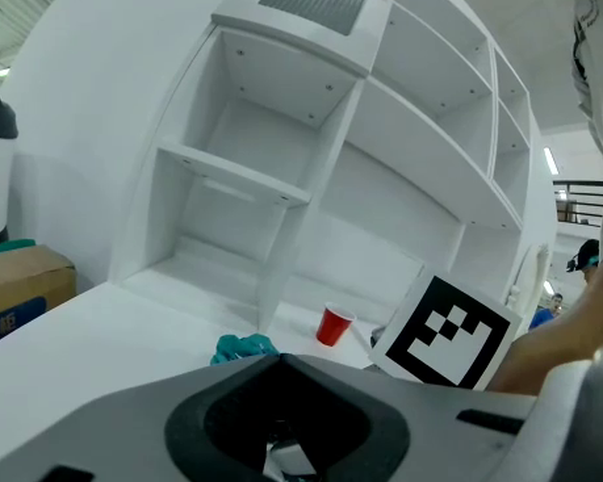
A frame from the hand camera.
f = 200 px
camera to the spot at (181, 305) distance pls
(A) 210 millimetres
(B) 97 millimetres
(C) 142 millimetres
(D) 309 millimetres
D

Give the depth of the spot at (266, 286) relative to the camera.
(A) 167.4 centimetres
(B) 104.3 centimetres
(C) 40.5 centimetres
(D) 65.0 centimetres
C

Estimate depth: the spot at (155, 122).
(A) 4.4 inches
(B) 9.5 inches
B

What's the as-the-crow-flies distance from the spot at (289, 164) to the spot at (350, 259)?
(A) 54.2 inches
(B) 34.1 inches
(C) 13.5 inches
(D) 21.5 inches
C

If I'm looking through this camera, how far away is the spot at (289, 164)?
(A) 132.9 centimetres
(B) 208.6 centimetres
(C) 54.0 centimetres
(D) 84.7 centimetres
C

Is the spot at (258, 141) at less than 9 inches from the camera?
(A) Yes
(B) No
B

